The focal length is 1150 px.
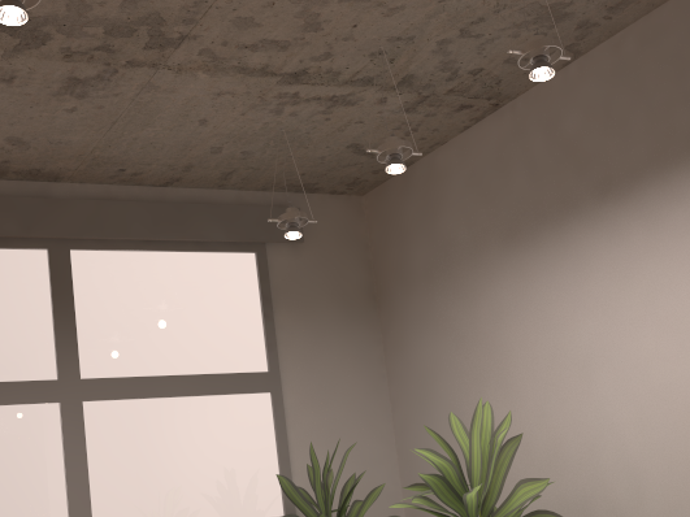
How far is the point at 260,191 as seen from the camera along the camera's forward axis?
5.69 meters

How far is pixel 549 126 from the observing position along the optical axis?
15.4ft

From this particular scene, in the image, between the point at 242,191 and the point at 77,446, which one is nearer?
the point at 77,446

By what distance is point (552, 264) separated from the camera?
4663 mm

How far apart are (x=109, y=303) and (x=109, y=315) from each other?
0.05m

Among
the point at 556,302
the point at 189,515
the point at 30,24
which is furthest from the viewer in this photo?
the point at 189,515

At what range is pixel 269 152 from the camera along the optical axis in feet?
16.9

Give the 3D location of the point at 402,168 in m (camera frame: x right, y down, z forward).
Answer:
(0.20, -0.32, 4.08)

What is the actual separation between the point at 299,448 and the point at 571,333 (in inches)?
60.1

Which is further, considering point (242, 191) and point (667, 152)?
point (242, 191)

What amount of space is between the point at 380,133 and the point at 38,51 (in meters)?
1.70

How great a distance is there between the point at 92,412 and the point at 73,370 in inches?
7.9

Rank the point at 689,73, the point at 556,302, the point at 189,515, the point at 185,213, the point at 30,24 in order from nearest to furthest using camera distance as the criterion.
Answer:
the point at 30,24
the point at 689,73
the point at 556,302
the point at 189,515
the point at 185,213

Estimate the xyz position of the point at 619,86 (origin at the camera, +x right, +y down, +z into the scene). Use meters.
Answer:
(1.02, -0.64, 4.36)

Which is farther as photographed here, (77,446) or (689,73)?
(77,446)

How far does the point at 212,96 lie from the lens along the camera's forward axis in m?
4.46

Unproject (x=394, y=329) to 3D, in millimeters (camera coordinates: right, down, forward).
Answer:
(244, 354, 5699)

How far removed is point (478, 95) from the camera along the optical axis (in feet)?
15.8

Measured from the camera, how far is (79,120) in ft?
14.8

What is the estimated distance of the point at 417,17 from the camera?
4.02 meters

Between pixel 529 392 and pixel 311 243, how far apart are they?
4.91 ft

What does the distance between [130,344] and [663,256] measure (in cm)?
236

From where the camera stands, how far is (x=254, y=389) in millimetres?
5366
